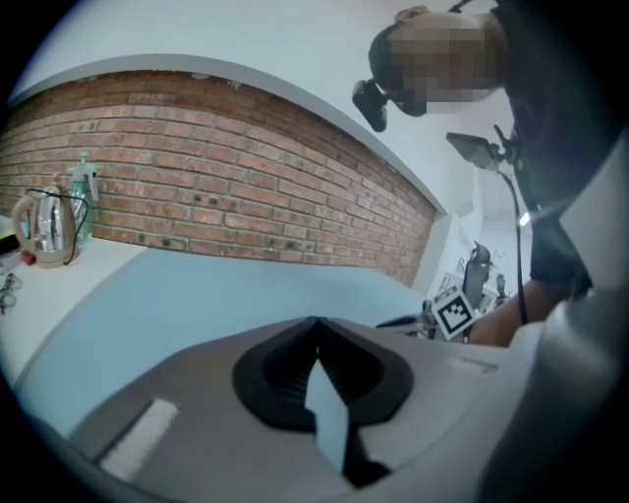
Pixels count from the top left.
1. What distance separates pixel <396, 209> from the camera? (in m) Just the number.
0.947
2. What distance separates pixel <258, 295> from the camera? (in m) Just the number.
0.392
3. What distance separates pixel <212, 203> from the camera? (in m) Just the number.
0.462
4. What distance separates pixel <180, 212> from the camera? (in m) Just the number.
0.412
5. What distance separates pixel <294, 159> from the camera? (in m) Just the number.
0.548
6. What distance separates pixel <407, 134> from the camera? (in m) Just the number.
0.615
